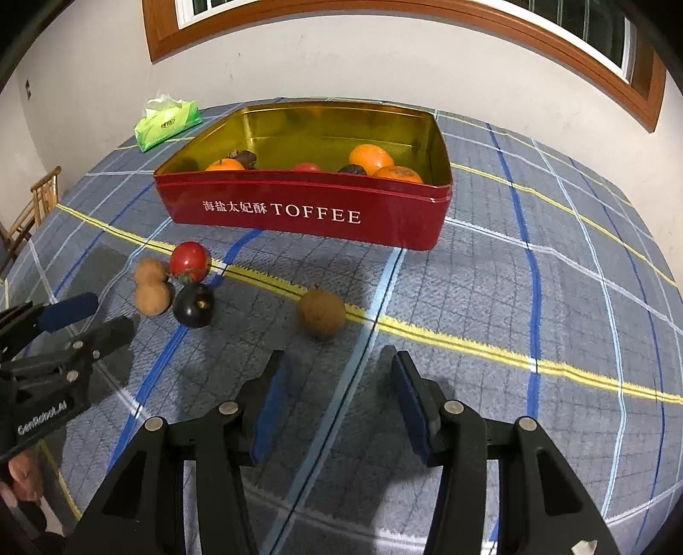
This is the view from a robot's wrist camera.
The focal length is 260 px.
Input: From the camera, how far is the lone brown fruit at (321, 314)? Measure in cm. A rough figure will do. Return JSON.
Output: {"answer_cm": 12}
Input: Depth reading at the red tomato at (190, 261)? Measure in cm. A rough figure will do. Return JSON.
Output: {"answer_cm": 14}
Input: distance from camera to the spot at pixel (430, 394)? Measure in cm. A rough figure will do. Return JSON.
Output: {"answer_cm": 8}
Input: Is the spot at pixel (460, 332) at less than 30 cm from the camera? Return JSON.
Output: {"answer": true}
Input: I want to know how far the green tissue pack at (167, 122) is from the spot at pixel (417, 232). Measure in cm. A rough figure will do. Return JSON.
Output: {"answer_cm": 50}
